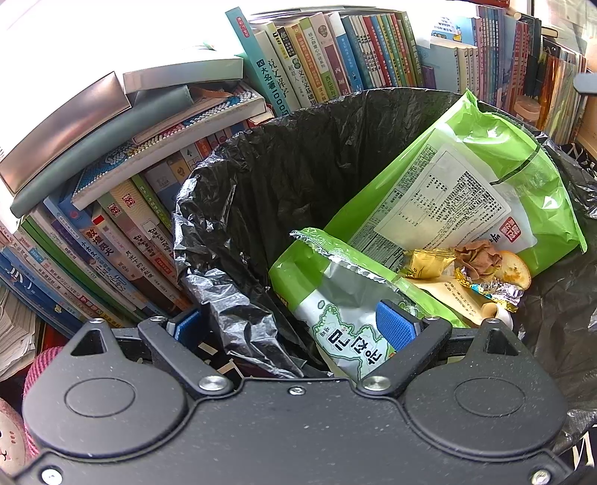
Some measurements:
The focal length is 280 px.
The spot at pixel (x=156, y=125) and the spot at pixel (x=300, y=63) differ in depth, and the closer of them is the spot at pixel (x=156, y=125).
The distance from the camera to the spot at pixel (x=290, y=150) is 241 millimetres.
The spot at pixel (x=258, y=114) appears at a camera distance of 231 millimetres.
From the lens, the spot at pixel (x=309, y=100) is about 293 millimetres away.
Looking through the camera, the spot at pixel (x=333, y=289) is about 229 millimetres away.
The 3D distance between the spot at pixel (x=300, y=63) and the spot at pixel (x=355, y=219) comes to 183 millimetres.
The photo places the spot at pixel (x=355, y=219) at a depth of 273 millimetres.
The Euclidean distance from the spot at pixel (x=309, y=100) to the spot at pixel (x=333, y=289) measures 213 millimetres.
